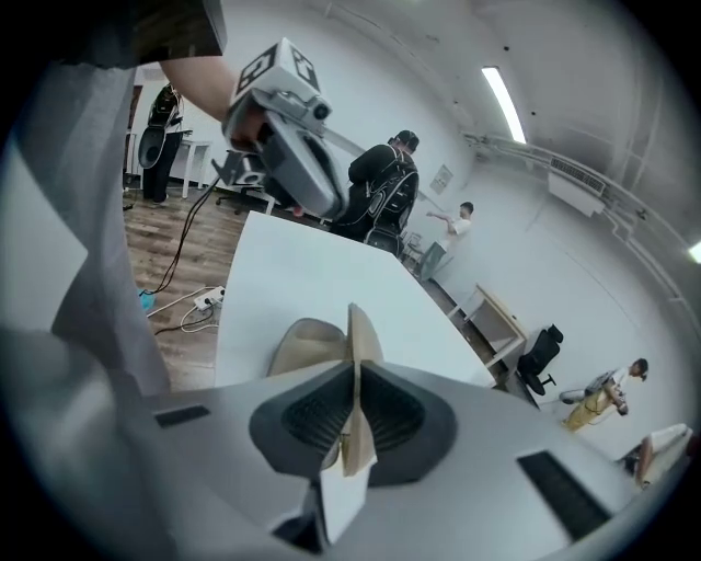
The z-distance from the camera to the spot at (494, 346) is 2.3m.
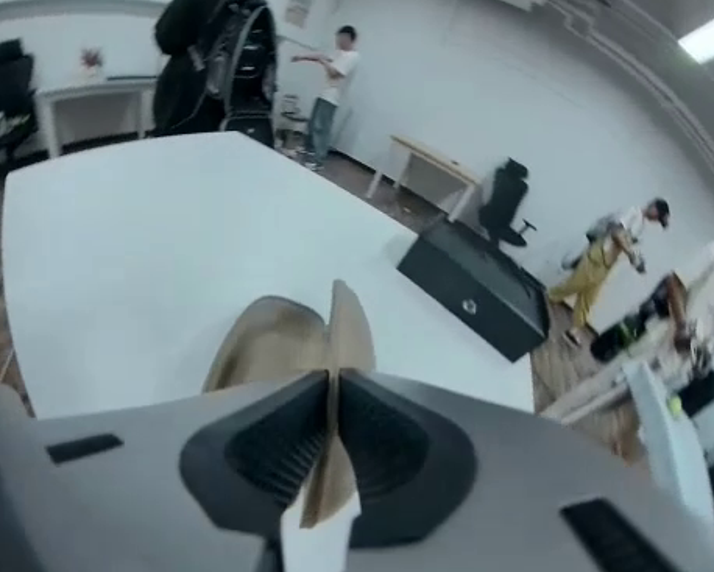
The z-distance from the camera to the spot at (289, 245) is 0.3m.
